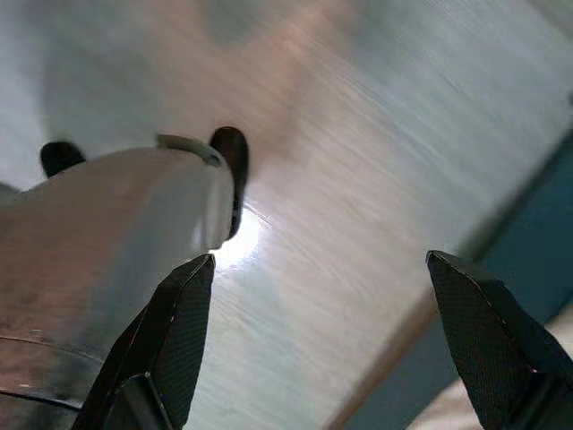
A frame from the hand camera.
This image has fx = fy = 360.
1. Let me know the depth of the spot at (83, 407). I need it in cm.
Around 6.5 cm.
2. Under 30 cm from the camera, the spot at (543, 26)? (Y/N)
N
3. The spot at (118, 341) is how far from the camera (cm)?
I'd say 7.7 cm.
